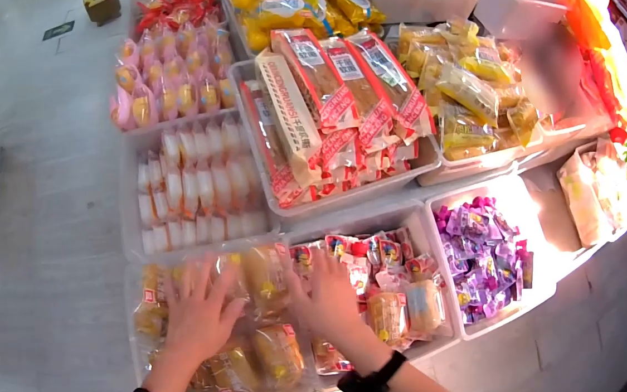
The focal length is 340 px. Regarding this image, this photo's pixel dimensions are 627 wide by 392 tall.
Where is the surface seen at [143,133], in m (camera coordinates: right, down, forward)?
(-0.359, -0.131, 0.658)

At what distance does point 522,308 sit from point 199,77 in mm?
919

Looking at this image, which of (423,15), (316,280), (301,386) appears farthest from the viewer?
(423,15)

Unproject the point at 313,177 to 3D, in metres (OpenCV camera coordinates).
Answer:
(0.000, -0.025, 0.482)

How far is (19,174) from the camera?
1401 mm

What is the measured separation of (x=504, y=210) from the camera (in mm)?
779

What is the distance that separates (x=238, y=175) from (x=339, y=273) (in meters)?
0.280

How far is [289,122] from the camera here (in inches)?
18.76

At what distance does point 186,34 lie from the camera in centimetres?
74.7

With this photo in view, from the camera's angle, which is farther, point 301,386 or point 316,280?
point 301,386

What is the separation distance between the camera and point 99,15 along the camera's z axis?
178.9 cm

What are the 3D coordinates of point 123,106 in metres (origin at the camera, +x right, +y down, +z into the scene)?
(-0.400, -0.189, 0.629)

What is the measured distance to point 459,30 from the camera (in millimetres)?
600

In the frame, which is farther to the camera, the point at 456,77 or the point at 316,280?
the point at 456,77

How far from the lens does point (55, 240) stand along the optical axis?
4.401 ft

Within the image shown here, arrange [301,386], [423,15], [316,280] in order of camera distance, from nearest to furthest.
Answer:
[316,280] → [301,386] → [423,15]

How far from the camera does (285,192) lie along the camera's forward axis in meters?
0.527

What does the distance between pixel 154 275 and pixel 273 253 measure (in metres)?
0.202

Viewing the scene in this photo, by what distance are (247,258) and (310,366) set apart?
0.731ft

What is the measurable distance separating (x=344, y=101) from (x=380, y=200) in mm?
242

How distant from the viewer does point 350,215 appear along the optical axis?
0.672 metres

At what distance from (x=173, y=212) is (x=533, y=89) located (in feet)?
3.172
